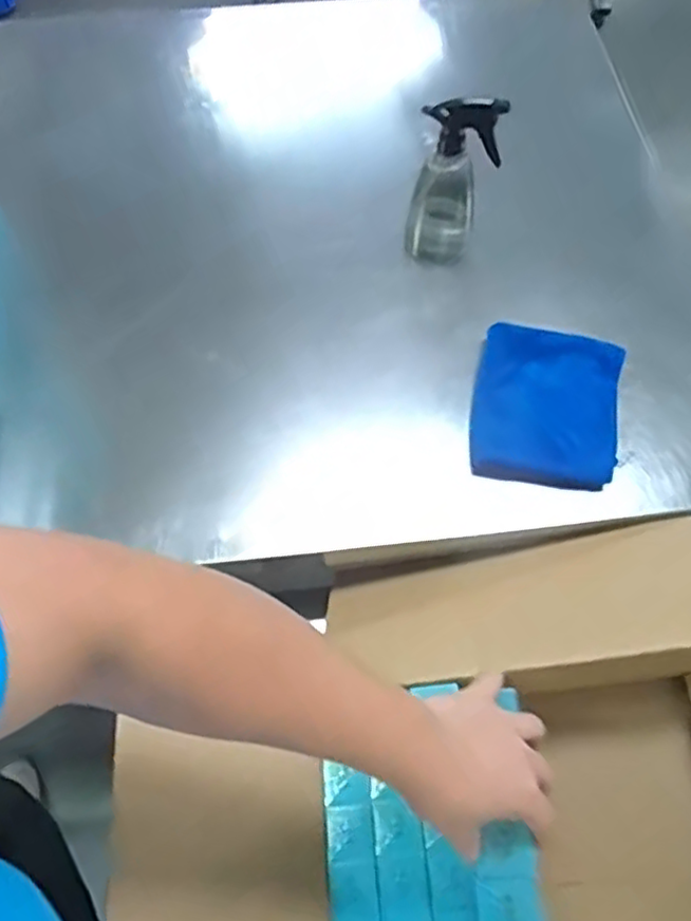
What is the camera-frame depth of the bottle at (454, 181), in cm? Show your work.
Edge pixels: (470, 98), (446, 265)
True span across the line of sight ≈ 19.8 cm
Apparent span = √((470 − 446)² + (265 − 98)²) = 169 px
Focal length ≈ 720 px
Depth = focal length × true span ÷ apparent span = 720 × 19.8 ÷ 169 = 84.4 cm
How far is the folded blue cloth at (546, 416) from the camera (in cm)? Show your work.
Edge pixels: (546, 329), (546, 486)
True span across the line of sight ≈ 17.0 cm
Apparent span = 486 − 329 = 157 px
Depth = focal length × true span ÷ apparent span = 720 × 17.0 ÷ 157 = 78.0 cm
